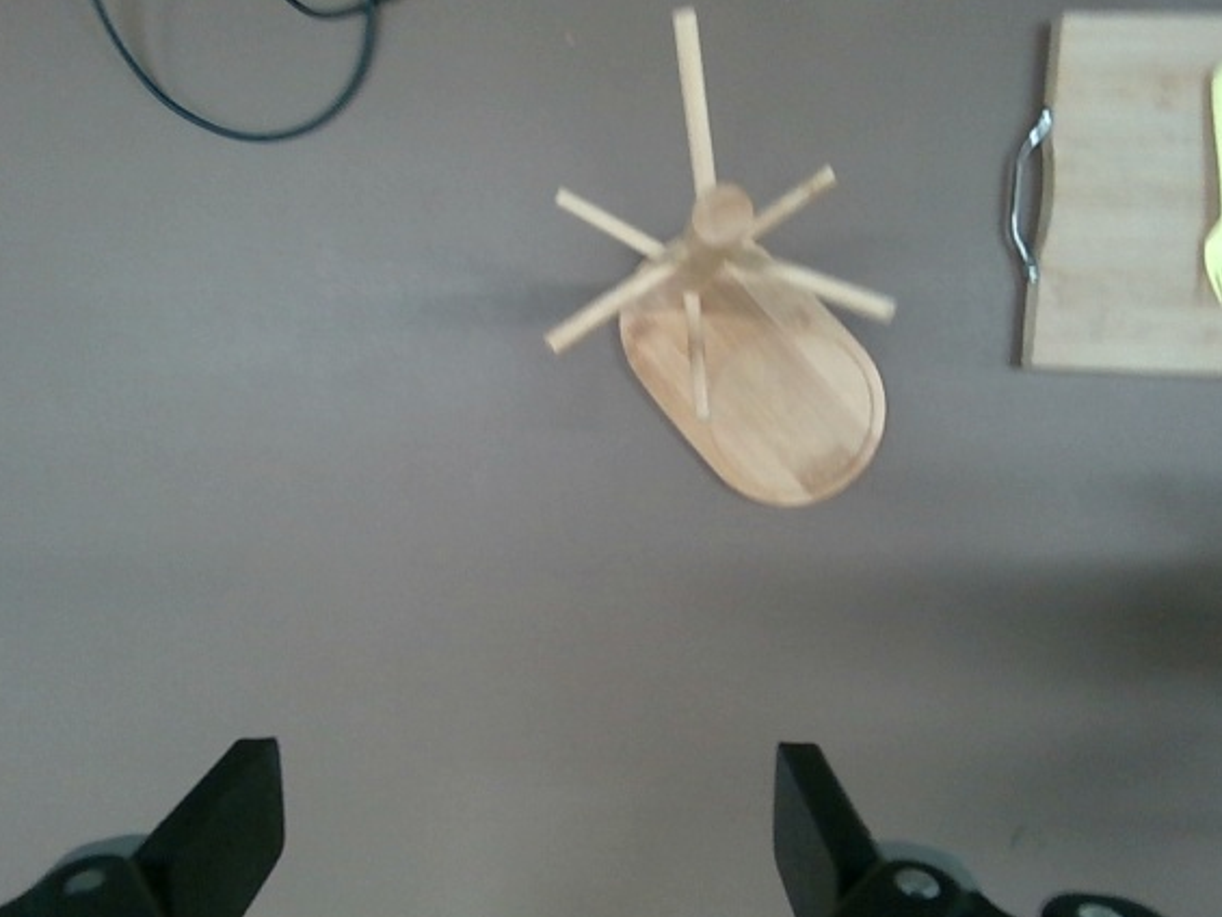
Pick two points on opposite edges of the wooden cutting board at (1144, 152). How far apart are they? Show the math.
Real size: about 24.0 cm
Edge pixels: (1144, 14), (1144, 370)
Size in the image = 370 - 14 = 356 px
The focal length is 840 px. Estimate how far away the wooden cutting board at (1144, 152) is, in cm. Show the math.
Distance from the camera = focal length * real size / size in the image = 840 * 24.0 / 356 = 56.6 cm
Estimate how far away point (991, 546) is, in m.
0.620
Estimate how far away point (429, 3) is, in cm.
60.4
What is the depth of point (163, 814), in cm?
68.1
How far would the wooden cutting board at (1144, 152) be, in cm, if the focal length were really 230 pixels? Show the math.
Distance from the camera = focal length * real size / size in the image = 230 * 24.0 / 356 = 15.5 cm
